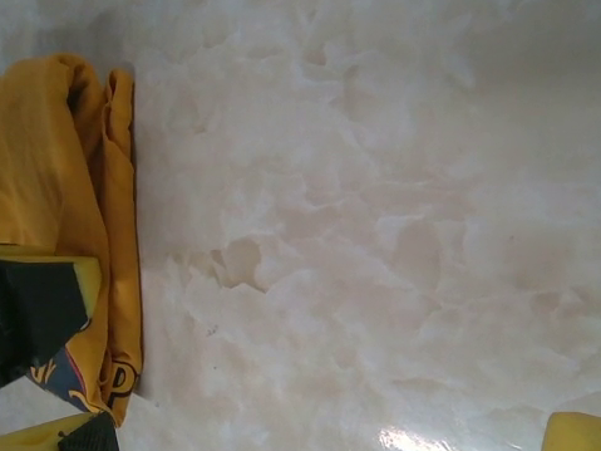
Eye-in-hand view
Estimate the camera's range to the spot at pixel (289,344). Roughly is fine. About 9 in.
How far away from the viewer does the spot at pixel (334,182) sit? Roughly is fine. About 8 in.
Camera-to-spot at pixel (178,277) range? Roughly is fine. About 12 in.
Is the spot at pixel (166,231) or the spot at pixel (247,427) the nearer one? The spot at pixel (247,427).
